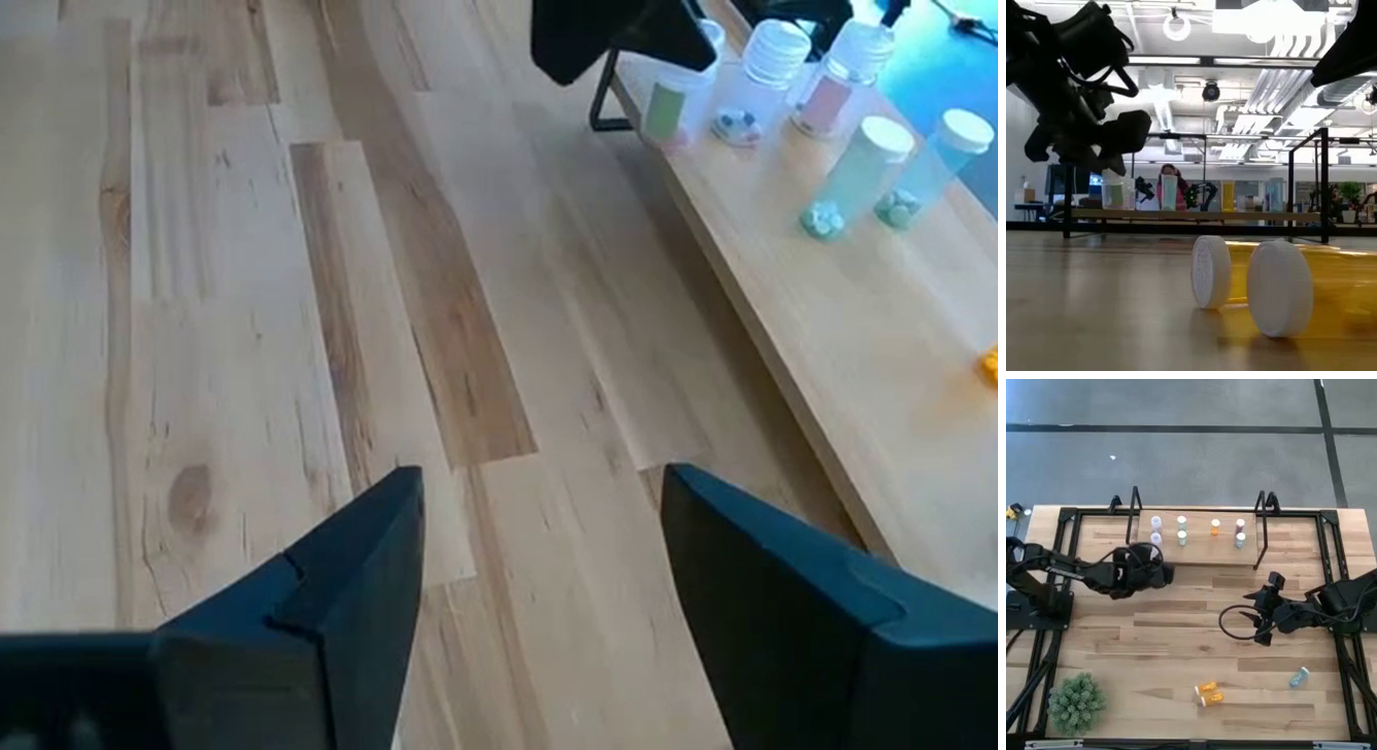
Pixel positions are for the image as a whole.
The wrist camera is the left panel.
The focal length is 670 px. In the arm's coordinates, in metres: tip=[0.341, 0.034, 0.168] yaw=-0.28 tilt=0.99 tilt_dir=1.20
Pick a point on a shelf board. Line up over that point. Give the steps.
Shelf board: pixel (896, 356)
Where the gripper would land: (457, 699)
Offset right in the image ≈ 0.209 m
Offset up in the image ≈ 0.152 m
Image right, in the arm's axes = (cos(yaw), sin(yaw)) = (cos(-0.28), sin(-0.28)) = (0.961, -0.276)
Image up, in the arm's axes = (-sin(yaw), cos(yaw)) = (0.276, 0.961)
Move = offset right × image right + offset up × image up = 0.209 × (0.961, -0.276) + 0.152 × (0.276, 0.961) = (0.243, 0.088) m
Target = tip + move = (0.341, 0.034) + (0.243, 0.088) = (0.584, 0.122) m
Distance to move = √(0.243² + 0.088²) = 0.258 m
Lined up before moving (within 0.02 m)? 0.258 ≥ 0.02, so no
